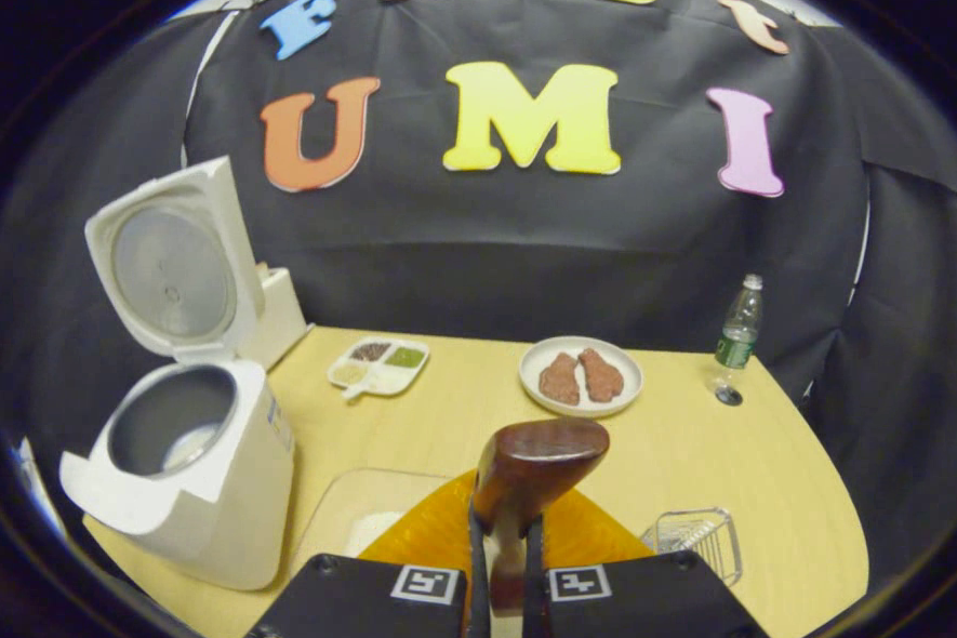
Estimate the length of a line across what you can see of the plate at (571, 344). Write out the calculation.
Real size: about 20.6 cm
Opposite edges: (520, 370), (642, 383)
Size in the image = sqrt((642 - 520)^2 + (383 - 370)^2) = 123 px
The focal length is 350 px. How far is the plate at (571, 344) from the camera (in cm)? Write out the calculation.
Distance = focal length * real size / size in the image = 350 * 20.6 / 123 = 58.6 cm
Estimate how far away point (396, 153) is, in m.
0.623
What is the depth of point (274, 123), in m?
0.548
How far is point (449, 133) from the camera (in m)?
0.604
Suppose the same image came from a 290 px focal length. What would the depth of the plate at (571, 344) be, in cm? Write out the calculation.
Distance = focal length * real size / size in the image = 290 * 20.6 / 123 = 48.6 cm
